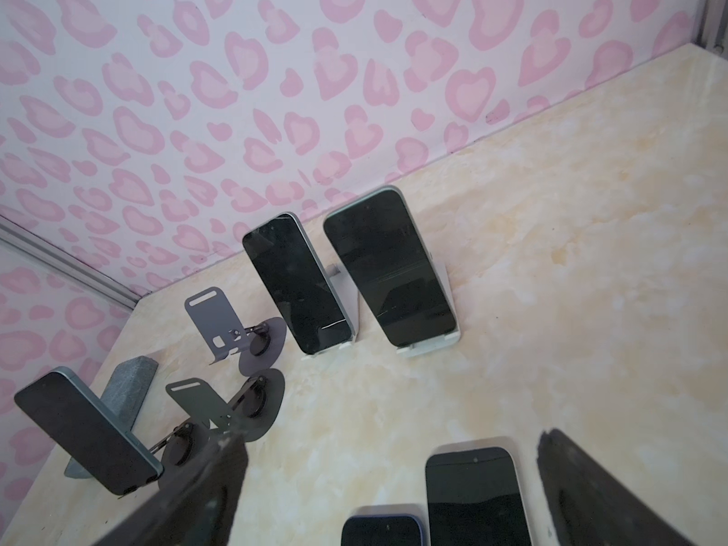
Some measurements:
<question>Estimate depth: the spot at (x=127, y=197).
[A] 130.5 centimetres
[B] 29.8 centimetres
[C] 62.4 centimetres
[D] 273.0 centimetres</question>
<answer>C</answer>
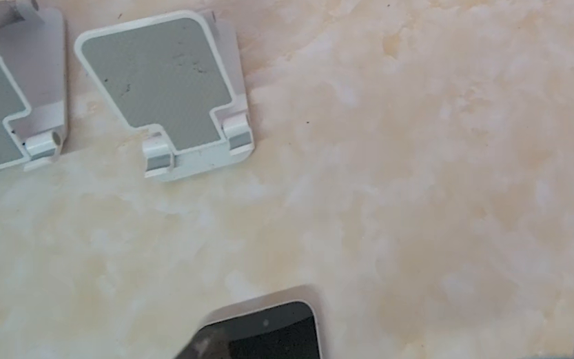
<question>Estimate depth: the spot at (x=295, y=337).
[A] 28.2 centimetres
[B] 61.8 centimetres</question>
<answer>A</answer>
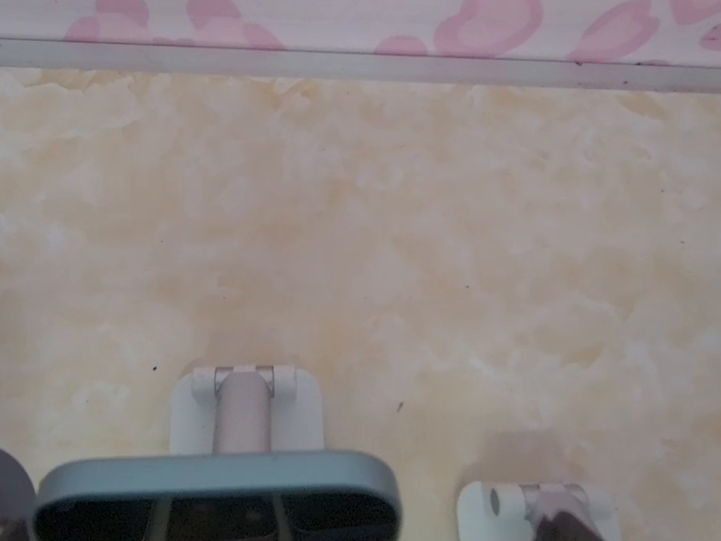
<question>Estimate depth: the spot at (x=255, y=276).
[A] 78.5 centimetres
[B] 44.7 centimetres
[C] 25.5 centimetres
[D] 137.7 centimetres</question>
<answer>C</answer>
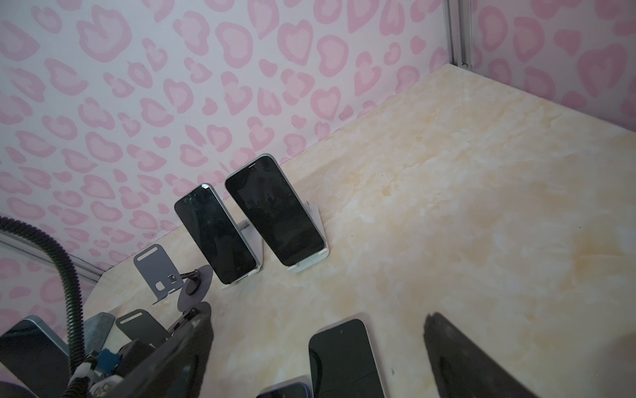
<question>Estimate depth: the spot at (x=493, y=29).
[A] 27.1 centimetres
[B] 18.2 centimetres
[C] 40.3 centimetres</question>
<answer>C</answer>
